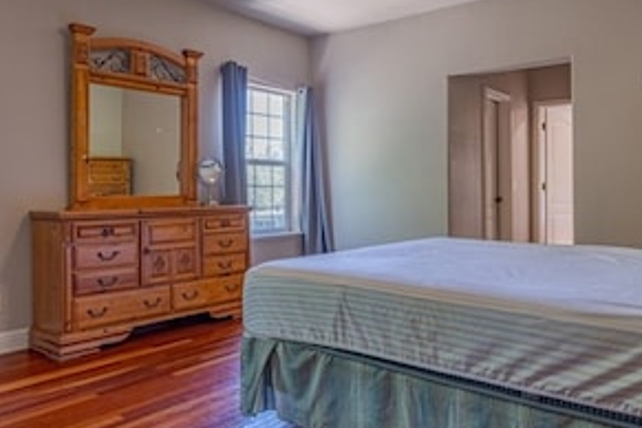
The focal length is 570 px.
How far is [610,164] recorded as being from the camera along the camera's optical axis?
4.29 m

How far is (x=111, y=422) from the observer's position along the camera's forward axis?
2585mm

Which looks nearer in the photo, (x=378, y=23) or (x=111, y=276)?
(x=111, y=276)

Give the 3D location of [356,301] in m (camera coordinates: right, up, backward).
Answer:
(0.13, -0.33, -2.23)

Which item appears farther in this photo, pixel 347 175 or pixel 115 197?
pixel 347 175

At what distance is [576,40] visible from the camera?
437 centimetres

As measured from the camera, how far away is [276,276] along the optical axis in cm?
247

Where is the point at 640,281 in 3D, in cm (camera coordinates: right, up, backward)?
(120, -25, -223)

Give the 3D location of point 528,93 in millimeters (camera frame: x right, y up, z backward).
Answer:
(2281, 1351, -6430)

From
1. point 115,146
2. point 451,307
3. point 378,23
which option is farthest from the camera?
point 378,23

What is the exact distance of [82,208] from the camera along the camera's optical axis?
153 inches

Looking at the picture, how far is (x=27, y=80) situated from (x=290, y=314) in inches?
99.2

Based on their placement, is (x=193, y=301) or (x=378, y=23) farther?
(x=378, y=23)

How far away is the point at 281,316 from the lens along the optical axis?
95.9 inches

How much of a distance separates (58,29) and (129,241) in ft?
4.97

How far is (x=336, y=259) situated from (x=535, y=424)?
44.4 inches

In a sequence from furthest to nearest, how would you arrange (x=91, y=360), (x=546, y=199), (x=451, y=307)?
(x=546, y=199) → (x=91, y=360) → (x=451, y=307)

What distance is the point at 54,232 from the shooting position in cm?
355

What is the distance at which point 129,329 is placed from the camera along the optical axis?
381 cm

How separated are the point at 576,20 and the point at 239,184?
2.97 meters

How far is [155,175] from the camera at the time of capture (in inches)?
172

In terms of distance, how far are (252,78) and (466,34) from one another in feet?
6.35

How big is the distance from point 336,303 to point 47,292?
225cm
